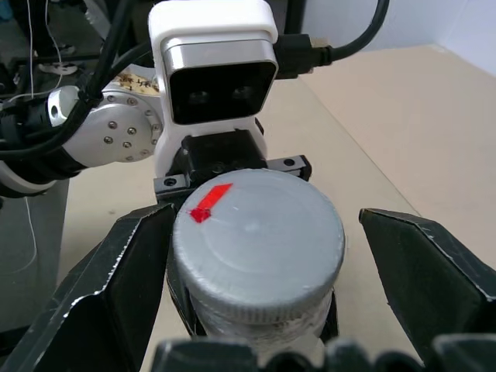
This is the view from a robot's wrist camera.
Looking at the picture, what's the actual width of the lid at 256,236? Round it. 5 cm wide.
